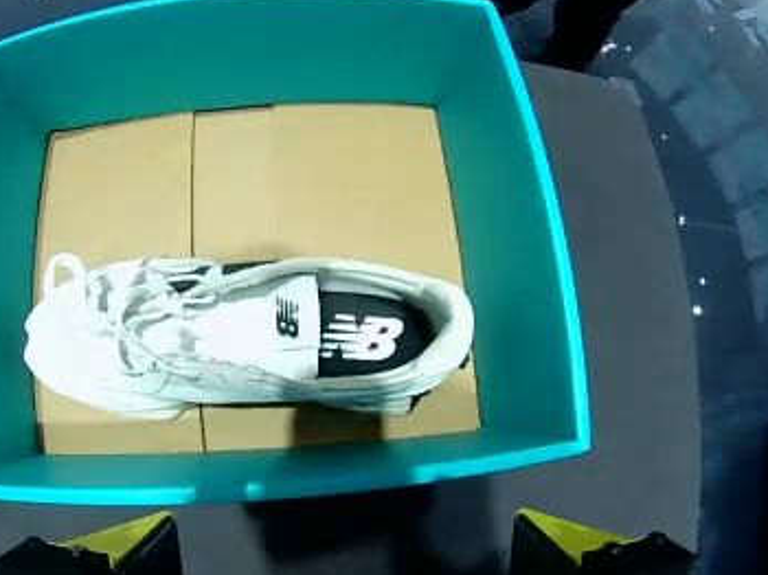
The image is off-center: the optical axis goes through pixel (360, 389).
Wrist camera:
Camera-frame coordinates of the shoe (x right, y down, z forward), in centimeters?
-10.4, -1.0, 24.1
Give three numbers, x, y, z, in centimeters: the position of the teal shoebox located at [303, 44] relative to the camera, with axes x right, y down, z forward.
-3.0, -22.2, 28.0
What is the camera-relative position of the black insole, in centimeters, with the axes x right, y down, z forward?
1.6, -1.4, 29.6
